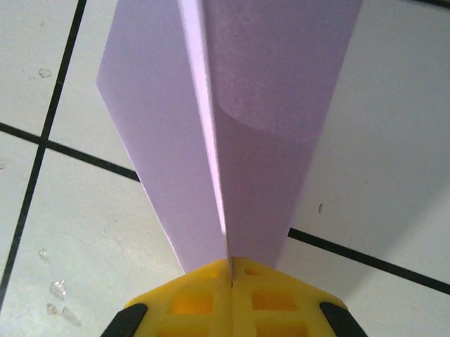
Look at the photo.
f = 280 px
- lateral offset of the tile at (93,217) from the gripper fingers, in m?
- Probably 0.061 m left.
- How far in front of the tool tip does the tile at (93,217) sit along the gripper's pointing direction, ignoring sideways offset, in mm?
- Roughly 34 mm.
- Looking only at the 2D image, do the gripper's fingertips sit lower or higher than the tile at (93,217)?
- In the 2D image, the gripper's fingertips appear lower than the tile at (93,217).
